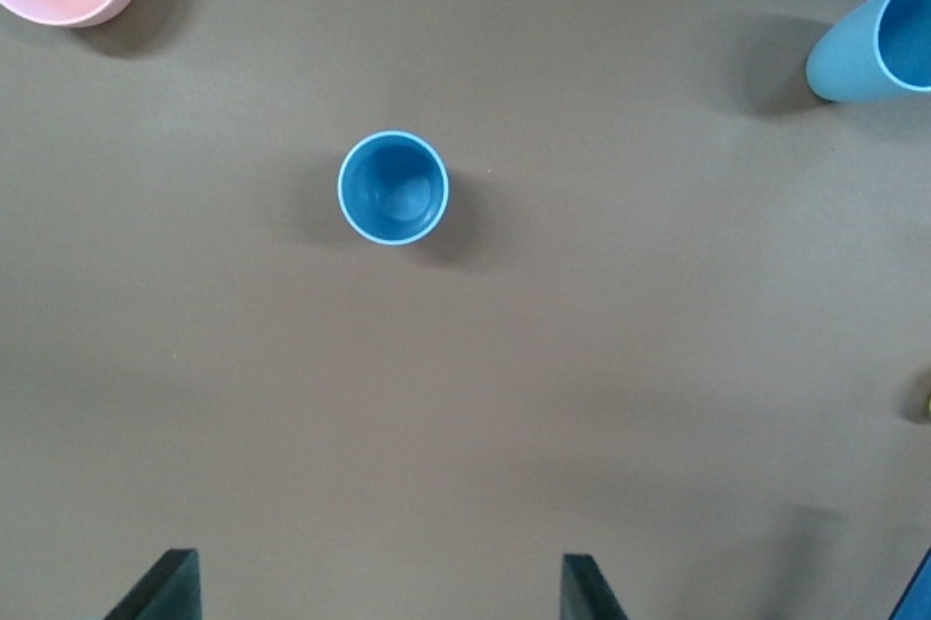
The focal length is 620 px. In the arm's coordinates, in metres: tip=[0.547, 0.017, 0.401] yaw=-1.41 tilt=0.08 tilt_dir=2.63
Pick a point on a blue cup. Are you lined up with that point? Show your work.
Blue cup: pixel (393, 178)
Spot straight below the gripper: (433, 329)
Error right in the picture ≈ -0.033 m
Error up in the picture ≈ 0.133 m
Picture right, in the arm's axes = (cos(yaw), sin(yaw)) = (cos(-1.41), sin(-1.41)) = (0.160, -0.987)
Picture up, in the arm's axes = (-sin(yaw), cos(yaw)) = (0.987, 0.160)
Move = error right × picture right + error up × picture up = -0.033 × (0.160, -0.987) + 0.133 × (0.987, 0.160) = (0.126, 0.054) m
New position = tip + move = (0.547, 0.017) + (0.126, 0.054) = (0.673, 0.071) m
Distance to move = √(0.126² + 0.054²) = 0.137 m
Lined up (within 0.02 m)? 0.137 ≥ 0.02, so no
